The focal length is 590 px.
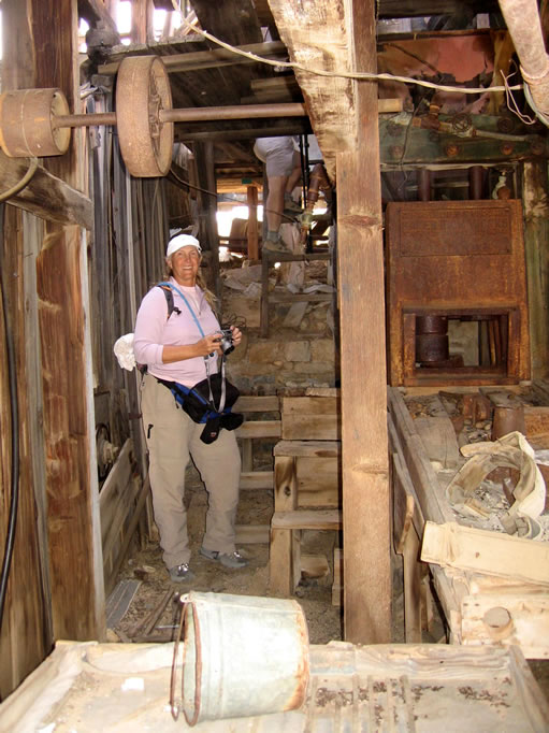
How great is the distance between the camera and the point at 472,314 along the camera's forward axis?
412cm

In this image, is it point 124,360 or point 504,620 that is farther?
point 124,360

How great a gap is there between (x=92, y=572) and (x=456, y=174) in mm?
4469

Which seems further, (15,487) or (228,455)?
(228,455)

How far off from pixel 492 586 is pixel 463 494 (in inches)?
24.6

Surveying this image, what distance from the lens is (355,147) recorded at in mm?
1925

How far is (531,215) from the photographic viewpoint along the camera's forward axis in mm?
4266

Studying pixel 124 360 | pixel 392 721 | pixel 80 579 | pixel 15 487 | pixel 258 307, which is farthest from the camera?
pixel 258 307

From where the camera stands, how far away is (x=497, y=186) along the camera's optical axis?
4531mm

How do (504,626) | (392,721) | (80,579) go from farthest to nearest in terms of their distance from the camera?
(80,579) > (504,626) > (392,721)

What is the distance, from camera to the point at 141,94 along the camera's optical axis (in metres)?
1.88

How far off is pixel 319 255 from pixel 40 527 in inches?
177

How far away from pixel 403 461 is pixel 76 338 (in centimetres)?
178

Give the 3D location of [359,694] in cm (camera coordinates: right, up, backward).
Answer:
(22, -86, -154)

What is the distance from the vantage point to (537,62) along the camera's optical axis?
1.36 m

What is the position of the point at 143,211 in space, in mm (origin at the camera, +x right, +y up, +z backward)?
(-1125, 1333, -5027)

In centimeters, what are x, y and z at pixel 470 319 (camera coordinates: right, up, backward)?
(158, 38, -473)

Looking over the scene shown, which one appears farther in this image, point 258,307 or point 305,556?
point 258,307

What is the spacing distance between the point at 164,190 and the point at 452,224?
294 cm

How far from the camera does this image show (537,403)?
3.63 meters

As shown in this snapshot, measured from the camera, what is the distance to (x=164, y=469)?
379cm

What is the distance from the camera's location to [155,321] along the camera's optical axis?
3.60m

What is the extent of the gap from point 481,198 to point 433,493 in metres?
2.91
